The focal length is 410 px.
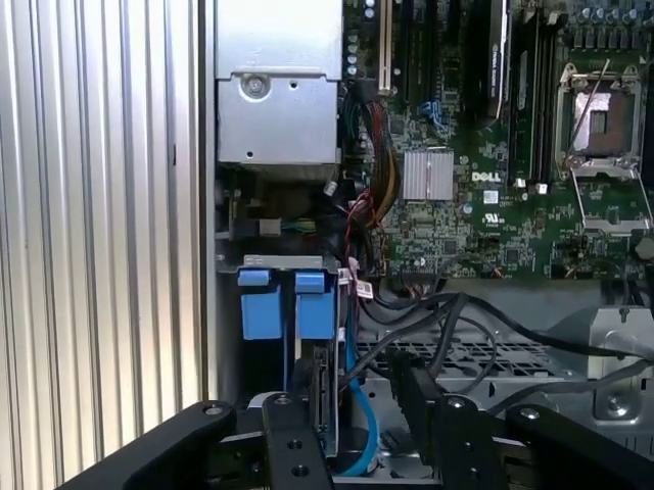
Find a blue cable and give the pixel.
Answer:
[370,424]

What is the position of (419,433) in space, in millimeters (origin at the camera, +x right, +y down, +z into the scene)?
(30, 59, 129)

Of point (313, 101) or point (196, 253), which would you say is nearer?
point (313, 101)

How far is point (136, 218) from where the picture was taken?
37.4 cm

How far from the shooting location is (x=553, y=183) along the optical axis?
35.6 cm

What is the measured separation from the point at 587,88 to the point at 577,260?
155mm

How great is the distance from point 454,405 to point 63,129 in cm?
40.3

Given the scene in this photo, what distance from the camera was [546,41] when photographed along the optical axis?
346mm

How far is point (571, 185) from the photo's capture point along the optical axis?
366 mm

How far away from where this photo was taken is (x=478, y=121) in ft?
1.022

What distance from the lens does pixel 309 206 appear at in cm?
34.9

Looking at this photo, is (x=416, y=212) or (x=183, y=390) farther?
(x=183, y=390)

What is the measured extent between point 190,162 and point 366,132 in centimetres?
16.4

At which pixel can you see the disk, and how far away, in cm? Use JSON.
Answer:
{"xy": [325, 399], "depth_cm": 24.0}

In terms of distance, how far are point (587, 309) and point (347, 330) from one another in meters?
0.182

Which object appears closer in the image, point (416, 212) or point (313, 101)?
point (313, 101)

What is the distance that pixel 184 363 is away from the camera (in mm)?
386

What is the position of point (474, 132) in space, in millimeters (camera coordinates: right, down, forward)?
(132, -105, 358)

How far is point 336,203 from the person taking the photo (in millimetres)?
321
